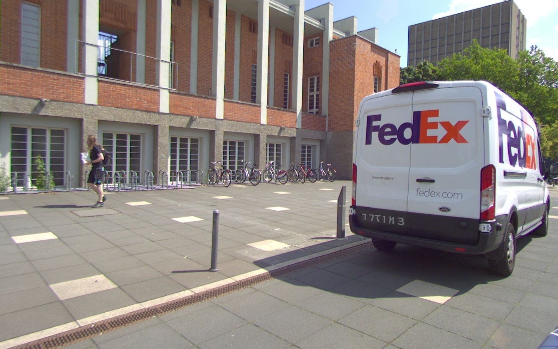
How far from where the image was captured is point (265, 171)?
61.2 feet

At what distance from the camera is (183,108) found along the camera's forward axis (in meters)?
16.0

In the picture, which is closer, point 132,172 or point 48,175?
point 48,175

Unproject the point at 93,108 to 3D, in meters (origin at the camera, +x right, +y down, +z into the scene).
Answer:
(-7.11, -2.43, 13.38)

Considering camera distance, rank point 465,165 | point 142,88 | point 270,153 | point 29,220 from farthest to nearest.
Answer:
1. point 270,153
2. point 142,88
3. point 29,220
4. point 465,165

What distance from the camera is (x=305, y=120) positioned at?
71.9ft

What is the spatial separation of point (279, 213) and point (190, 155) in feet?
30.6

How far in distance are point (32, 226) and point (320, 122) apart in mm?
18180

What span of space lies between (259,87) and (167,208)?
11424 mm

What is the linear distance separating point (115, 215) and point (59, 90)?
7039 millimetres

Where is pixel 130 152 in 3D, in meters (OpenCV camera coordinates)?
(-6.48, -0.91, 15.29)

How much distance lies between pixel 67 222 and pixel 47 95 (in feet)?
23.6

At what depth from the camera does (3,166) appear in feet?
39.2

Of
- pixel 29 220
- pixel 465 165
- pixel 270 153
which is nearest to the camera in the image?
pixel 465 165

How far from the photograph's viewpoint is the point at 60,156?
13432 mm

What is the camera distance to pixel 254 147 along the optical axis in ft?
64.6

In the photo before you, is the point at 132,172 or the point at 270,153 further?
the point at 270,153

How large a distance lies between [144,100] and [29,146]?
14.5ft

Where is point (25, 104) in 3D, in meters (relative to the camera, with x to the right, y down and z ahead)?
(-8.63, -2.30, 11.89)

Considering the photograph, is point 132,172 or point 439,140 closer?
point 439,140

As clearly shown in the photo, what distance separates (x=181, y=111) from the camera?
15915 millimetres

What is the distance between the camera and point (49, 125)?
42.0ft

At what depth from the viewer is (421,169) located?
4.61 m
